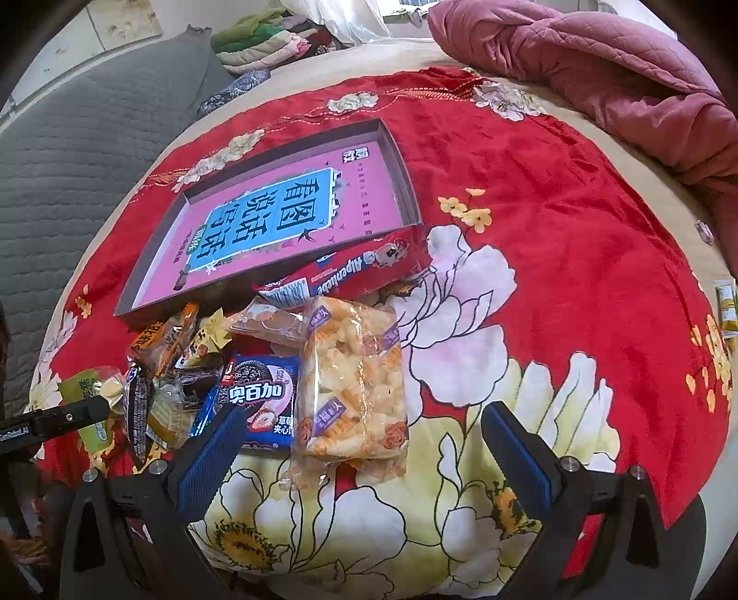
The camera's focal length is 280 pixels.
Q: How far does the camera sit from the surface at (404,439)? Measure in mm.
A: Roughly 116 mm.
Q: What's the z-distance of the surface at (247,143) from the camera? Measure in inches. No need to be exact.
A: Roughly 16 in.
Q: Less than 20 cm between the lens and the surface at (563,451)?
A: Yes.
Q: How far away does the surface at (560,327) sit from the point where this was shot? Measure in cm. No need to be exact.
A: Roughly 13 cm.
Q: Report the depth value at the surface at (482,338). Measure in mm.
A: Roughly 145 mm.
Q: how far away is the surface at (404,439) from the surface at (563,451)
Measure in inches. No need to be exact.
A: Roughly 3 in.
